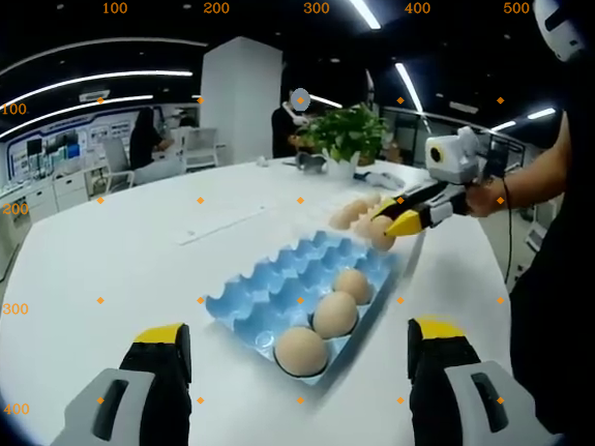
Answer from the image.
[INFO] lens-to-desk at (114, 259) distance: 0.29 metres
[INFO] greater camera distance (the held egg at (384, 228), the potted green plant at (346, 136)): the potted green plant
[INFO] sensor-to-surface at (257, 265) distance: 0.27 metres
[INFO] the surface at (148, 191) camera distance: 0.66 metres
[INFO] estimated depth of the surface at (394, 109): 4.80 metres
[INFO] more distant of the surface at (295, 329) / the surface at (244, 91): the surface at (244, 91)
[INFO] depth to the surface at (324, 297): 0.20 metres
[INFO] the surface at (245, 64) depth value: 2.71 metres
